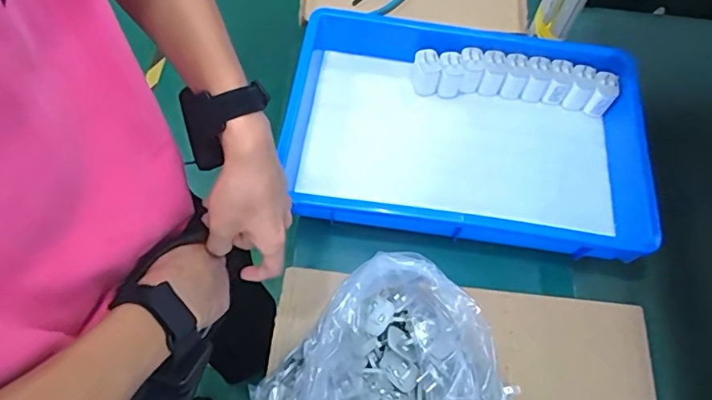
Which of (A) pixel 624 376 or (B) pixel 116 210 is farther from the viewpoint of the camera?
(A) pixel 624 376

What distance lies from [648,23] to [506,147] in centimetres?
49.8

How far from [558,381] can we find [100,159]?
0.515 meters

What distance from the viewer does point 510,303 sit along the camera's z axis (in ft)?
2.041

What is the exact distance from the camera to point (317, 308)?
594 millimetres

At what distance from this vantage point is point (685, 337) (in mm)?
651

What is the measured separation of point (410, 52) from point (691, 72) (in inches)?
21.11

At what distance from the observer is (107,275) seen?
41.9 cm

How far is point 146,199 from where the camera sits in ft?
1.428

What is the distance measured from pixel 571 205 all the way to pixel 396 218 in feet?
0.753

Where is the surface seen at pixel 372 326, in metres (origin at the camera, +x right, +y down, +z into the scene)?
(0.017, 0.122, 0.514)

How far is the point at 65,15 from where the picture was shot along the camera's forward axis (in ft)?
1.006

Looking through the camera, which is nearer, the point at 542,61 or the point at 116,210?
the point at 116,210

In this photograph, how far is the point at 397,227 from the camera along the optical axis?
0.630 meters

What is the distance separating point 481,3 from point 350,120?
0.323m

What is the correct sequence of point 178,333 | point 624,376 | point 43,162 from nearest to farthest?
point 43,162
point 178,333
point 624,376

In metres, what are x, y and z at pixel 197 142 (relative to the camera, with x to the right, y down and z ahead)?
(-0.140, -0.052, 0.470)

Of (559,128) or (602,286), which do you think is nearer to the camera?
(602,286)

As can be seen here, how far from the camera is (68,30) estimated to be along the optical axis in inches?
12.30

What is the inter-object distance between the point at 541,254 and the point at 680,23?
614 millimetres

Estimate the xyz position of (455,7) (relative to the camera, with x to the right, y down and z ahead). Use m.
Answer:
(0.170, -0.327, 0.874)

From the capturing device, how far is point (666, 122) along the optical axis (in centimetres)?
89.5

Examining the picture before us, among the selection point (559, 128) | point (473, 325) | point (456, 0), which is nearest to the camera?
point (473, 325)
